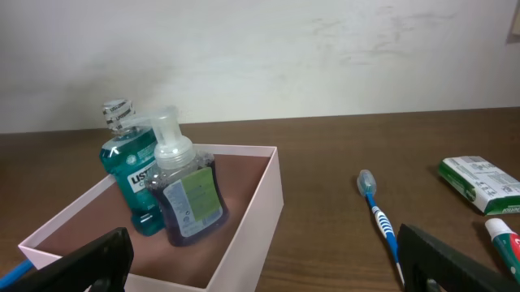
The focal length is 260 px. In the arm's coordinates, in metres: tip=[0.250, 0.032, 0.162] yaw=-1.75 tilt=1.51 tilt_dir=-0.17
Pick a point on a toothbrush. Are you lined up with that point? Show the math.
Toothbrush: at (366, 178)
Spot straight below the gripper: below the picture
Gap right in the picture ≈ 0.128 m
Gap up in the picture ≈ 0.228 m
Picture right, in the arm's axes = (cos(yaw), sin(yaw)) = (cos(-1.75), sin(-1.75)) = (-0.178, -0.984)
Picture up, in the arm's axes = (-sin(yaw), cos(yaw)) = (0.984, -0.178)
Move = gap right × picture right + gap up × picture up = 0.128 × (-0.178, -0.984) + 0.228 × (0.984, -0.178) = (0.202, -0.167) m
Goal = tip + move = (0.250, 0.032) + (0.202, -0.167) = (0.452, -0.135) m
Distance to move = √(0.202² + (-0.167)²) = 0.262 m
Lined up (within 0.02 m)? 0.262 ≥ 0.02, so no
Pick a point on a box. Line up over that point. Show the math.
Box: at (486, 186)
Spot straight below the gripper: below the picture
Gap right in the picture ≈ 0.250 m
Gap up in the picture ≈ 0.180 m
Picture right, in the arm's axes = (cos(yaw), sin(yaw)) = (cos(-1.75), sin(-1.75)) = (-0.178, -0.984)
Picture up, in the arm's axes = (-sin(yaw), cos(yaw)) = (0.984, -0.178)
Move = gap right × picture right + gap up × picture up = 0.250 × (-0.178, -0.984) + 0.180 × (0.984, -0.178) = (0.133, -0.278) m
Goal = tip + move = (0.250, 0.032) + (0.133, -0.278) = (0.383, -0.246) m
Distance to move = √(0.133² + (-0.278)²) = 0.308 m
Lined up before the move (within 0.02 m)? 0.308 ≥ 0.02, so no
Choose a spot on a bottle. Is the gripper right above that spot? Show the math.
Bottle: at (127, 158)
Spot straight below the gripper: below the picture
Gap right in the picture ≈ -0.156 m
Gap up in the picture ≈ 0.185 m
Picture right, in the arm's axes = (cos(yaw), sin(yaw)) = (cos(-1.75), sin(-1.75)) = (-0.178, -0.984)
Picture up, in the arm's axes = (-sin(yaw), cos(yaw)) = (0.984, -0.178)
Move = gap right × picture right + gap up × picture up = -0.156 × (-0.178, -0.984) + 0.185 × (0.984, -0.178) = (0.210, 0.121) m
Goal = tip + move = (0.250, 0.032) + (0.210, 0.121) = (0.460, 0.153) m
Distance to move = √(0.210² + 0.121²) = 0.242 m
Lined up (within 0.02 m)? 0.242 ≥ 0.02, so no
